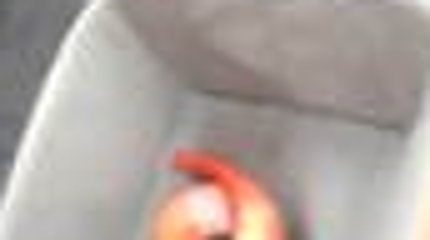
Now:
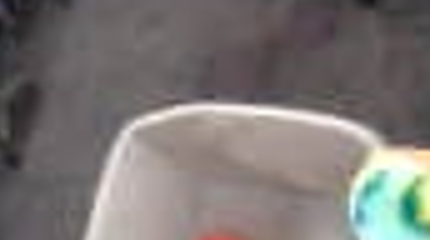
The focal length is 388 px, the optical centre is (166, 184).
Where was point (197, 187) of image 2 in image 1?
[175, 88]
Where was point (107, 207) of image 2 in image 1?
[61, 90]
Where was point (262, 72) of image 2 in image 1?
hidden
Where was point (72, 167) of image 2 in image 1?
[20, 108]
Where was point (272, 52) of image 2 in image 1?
hidden
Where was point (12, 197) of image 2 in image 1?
out of view
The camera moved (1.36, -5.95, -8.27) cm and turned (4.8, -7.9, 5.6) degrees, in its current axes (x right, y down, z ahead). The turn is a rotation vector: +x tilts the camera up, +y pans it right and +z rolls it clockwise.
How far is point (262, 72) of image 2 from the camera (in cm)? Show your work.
Same point in image 1: hidden, so can't triangulate
Depth ≈ 129.4 cm
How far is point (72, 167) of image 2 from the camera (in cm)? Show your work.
Same point in image 1: (20, 108)
Lens distortion: too large to triangulate
Depth ≈ 169.5 cm
